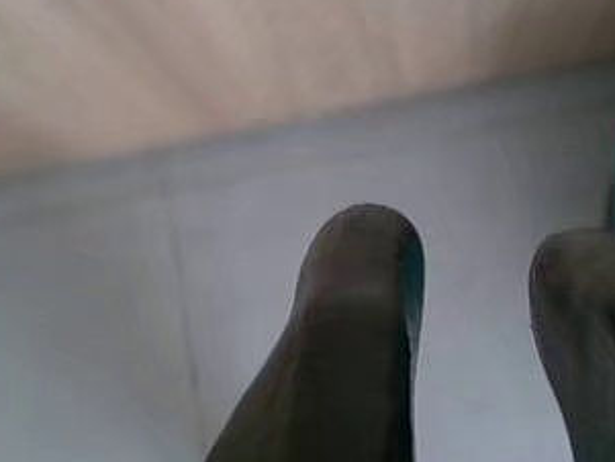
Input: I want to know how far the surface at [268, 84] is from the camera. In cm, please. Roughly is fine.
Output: It's about 54 centimeters away.
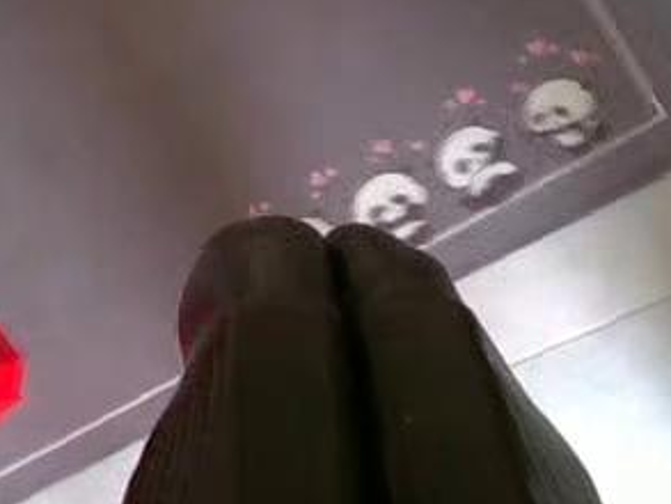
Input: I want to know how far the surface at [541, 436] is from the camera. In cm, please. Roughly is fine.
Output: It's about 7 centimeters away.
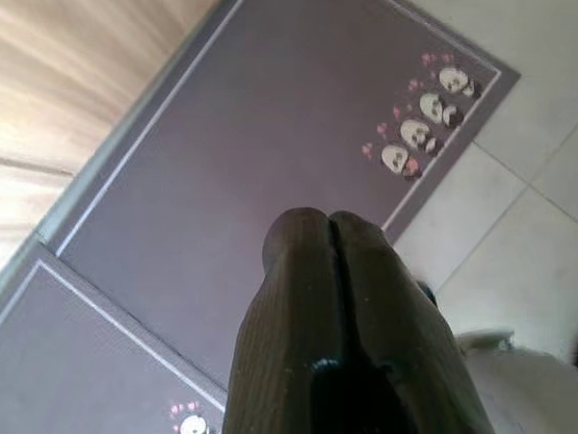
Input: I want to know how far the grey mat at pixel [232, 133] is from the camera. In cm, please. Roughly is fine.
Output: It's about 67 centimeters away.
